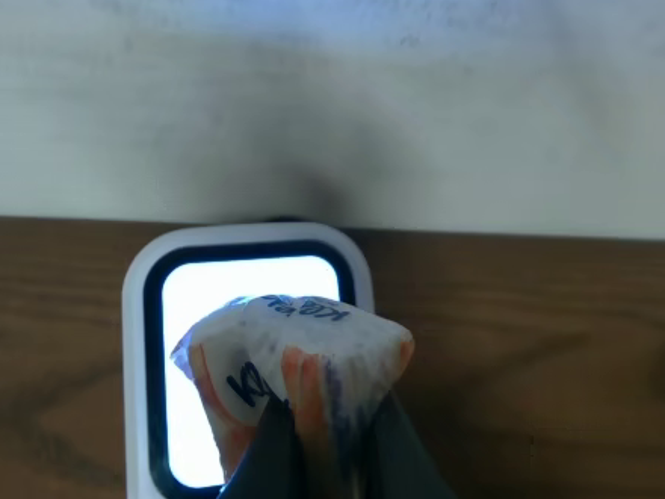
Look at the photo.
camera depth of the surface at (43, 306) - 245mm
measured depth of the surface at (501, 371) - 266mm
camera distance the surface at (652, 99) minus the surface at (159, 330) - 43mm
